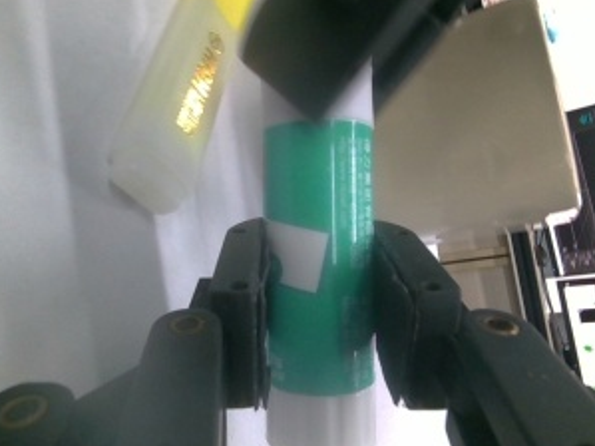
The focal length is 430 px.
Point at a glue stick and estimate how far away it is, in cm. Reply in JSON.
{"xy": [317, 156], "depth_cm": 7.8}
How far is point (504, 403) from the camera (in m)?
0.054
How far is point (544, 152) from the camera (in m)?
0.138
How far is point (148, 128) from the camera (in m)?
0.114
